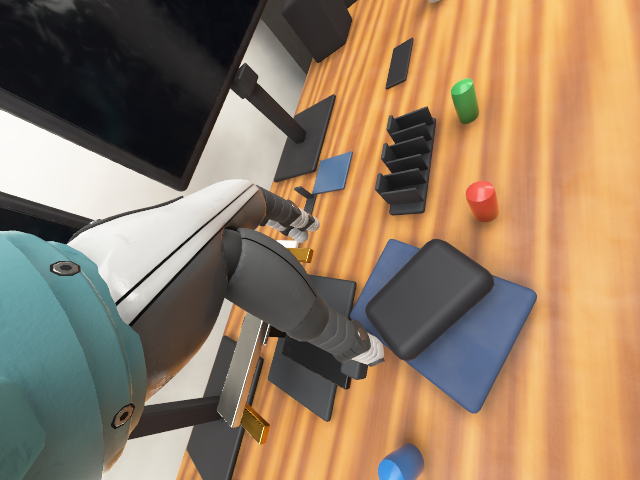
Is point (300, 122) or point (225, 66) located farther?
point (300, 122)

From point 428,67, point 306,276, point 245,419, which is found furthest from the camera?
point 428,67

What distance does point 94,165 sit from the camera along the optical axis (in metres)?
0.676

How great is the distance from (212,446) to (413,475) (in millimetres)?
443

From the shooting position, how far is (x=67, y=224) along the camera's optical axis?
0.325 meters

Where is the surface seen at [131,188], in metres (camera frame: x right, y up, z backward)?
(-0.614, 0.168, -0.739)

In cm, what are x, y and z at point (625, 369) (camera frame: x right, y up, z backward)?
(27.1, -11.5, -20.1)

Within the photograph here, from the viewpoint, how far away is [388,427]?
0.985 ft

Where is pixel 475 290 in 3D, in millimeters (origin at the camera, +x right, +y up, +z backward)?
(169, -55, -247)

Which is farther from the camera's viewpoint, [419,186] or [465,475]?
[419,186]

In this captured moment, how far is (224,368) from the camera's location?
1.775ft

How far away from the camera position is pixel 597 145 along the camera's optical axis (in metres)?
0.264

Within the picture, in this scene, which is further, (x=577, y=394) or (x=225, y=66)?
(x=225, y=66)

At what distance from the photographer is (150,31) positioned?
39.5cm

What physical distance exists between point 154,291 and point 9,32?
0.507 meters

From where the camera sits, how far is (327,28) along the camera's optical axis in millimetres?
711

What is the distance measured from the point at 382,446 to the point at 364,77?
0.777m

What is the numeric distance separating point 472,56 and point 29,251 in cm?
60.5

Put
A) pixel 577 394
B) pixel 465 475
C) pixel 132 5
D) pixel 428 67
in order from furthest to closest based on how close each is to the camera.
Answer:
pixel 428 67
pixel 132 5
pixel 465 475
pixel 577 394

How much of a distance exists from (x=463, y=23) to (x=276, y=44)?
104.3 cm

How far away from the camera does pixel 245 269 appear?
0.263ft

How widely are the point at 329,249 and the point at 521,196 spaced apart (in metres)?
0.313

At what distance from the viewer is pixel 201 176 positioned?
0.898 meters
